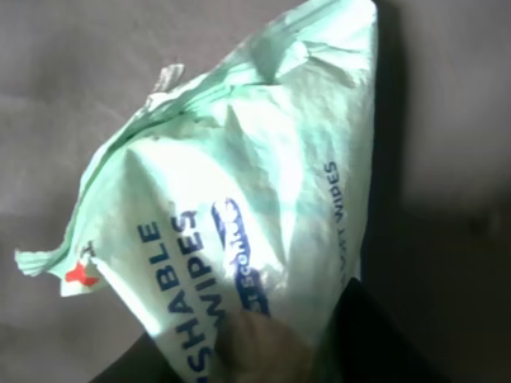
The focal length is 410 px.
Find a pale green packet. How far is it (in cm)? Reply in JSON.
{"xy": [216, 228], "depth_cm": 6.8}
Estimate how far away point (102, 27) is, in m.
0.10
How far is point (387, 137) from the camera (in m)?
0.09
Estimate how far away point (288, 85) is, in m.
0.08
